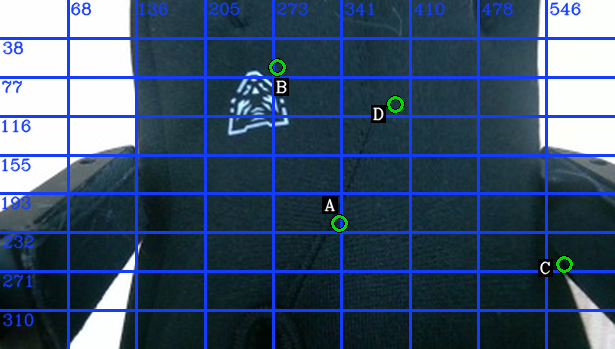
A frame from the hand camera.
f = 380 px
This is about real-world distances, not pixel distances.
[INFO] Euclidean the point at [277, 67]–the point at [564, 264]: 7.9 cm
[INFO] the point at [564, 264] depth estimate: 8.3 cm
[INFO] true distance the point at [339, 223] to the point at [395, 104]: 3.1 cm
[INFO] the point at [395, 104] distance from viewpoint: 8.9 cm
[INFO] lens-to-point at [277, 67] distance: 9.4 cm
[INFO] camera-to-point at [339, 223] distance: 8.3 cm
